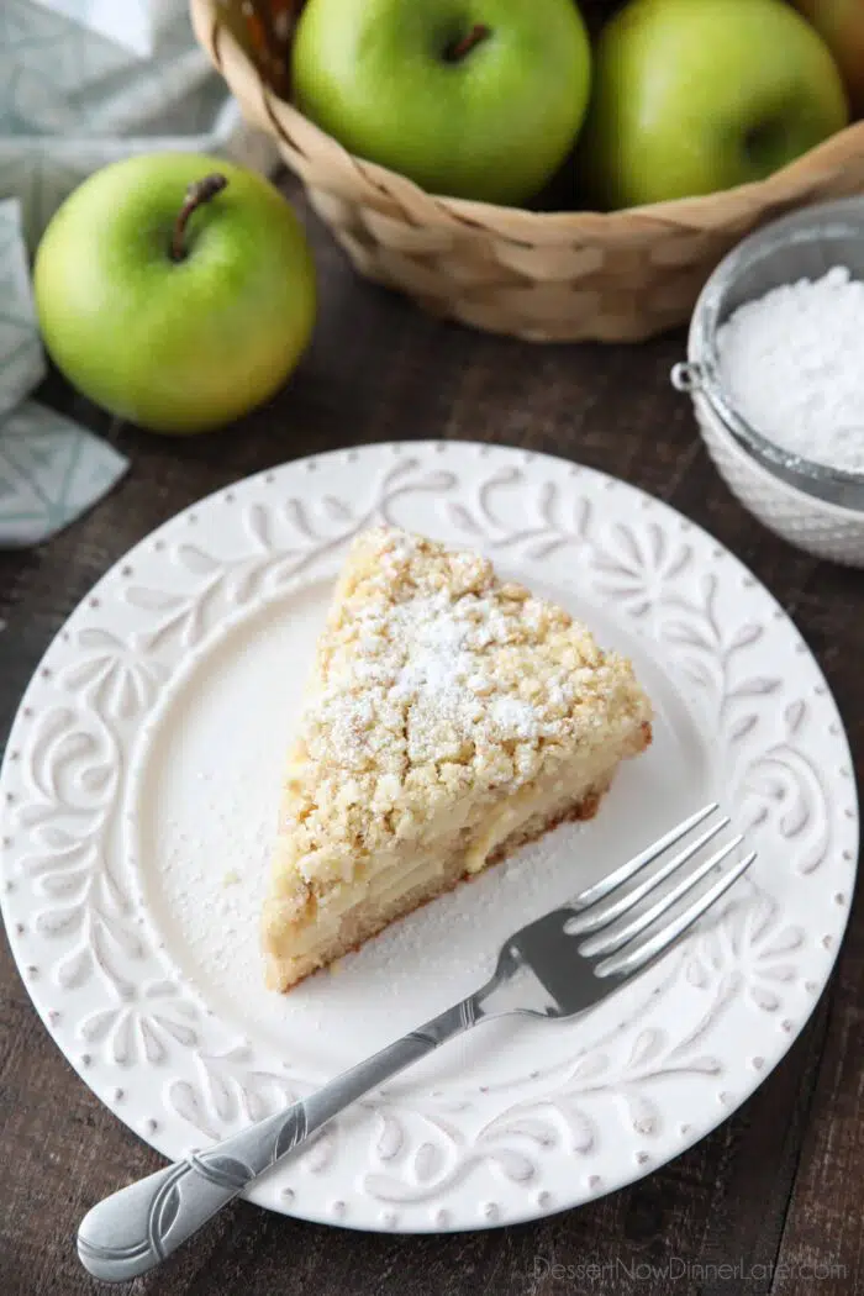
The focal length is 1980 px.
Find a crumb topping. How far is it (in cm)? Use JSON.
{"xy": [435, 702], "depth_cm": 44.9}
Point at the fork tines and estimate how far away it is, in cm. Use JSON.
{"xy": [648, 897], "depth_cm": 45.5}
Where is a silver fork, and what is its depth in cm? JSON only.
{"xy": [519, 985], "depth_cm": 43.9}
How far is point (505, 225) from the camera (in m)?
0.49
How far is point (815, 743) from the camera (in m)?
0.47
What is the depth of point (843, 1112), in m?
0.44
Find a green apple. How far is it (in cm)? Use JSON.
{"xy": [177, 290], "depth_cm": 49.7}
